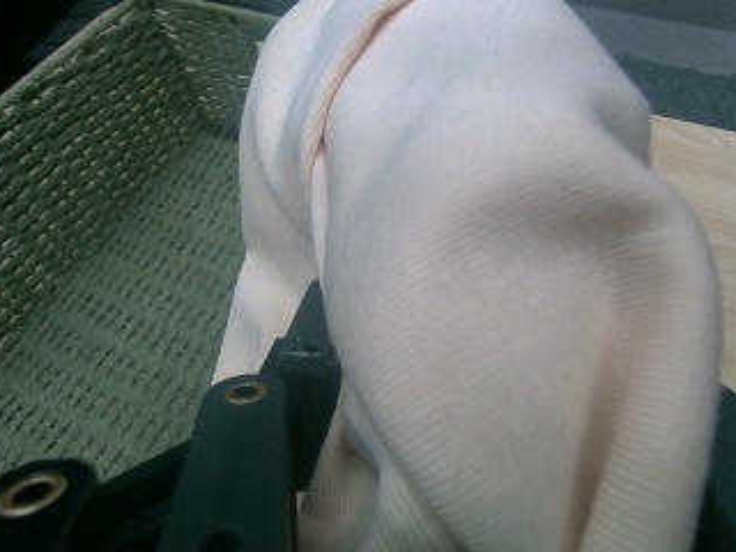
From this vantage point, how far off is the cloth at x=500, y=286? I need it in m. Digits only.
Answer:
0.060
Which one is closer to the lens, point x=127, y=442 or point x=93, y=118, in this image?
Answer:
point x=127, y=442
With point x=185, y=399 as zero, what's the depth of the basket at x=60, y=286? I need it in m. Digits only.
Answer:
0.058
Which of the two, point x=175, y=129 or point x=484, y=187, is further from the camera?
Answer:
point x=175, y=129
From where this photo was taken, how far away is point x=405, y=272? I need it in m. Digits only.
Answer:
0.062
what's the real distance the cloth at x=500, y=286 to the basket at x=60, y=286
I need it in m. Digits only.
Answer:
0.391
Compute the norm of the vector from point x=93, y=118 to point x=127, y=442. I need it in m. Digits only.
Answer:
0.219
